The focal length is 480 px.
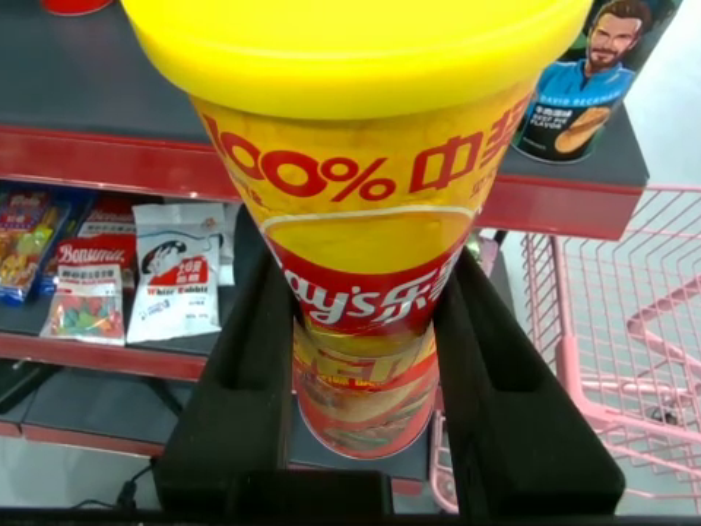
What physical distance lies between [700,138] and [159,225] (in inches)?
80.96

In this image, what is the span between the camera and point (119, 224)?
0.78 metres

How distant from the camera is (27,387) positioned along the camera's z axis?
3.309ft

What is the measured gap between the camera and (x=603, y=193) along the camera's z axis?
33.4 centimetres

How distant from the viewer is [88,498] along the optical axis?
1.02 metres

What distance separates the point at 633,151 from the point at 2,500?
52.94 inches

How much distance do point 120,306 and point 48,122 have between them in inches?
16.37

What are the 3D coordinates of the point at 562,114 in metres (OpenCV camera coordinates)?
(0.131, -0.092, 0.305)

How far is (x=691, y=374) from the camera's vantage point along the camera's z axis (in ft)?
3.44

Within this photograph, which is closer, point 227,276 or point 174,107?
point 174,107

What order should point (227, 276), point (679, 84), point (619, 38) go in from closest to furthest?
point (619, 38) < point (227, 276) < point (679, 84)

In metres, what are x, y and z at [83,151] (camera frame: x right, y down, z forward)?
(-0.194, -0.081, 0.332)

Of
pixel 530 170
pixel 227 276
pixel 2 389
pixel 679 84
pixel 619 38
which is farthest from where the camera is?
pixel 679 84

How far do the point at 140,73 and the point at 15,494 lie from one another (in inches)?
43.89

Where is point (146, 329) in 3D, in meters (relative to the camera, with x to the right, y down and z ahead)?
(-0.302, 0.099, 0.682)

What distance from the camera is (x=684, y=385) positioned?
1067 millimetres

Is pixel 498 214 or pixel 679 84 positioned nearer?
pixel 498 214

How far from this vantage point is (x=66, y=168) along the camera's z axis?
1.111 ft

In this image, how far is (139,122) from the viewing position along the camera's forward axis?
1.094 feet

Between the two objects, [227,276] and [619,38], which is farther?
[227,276]

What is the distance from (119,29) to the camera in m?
0.41

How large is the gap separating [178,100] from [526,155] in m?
0.26
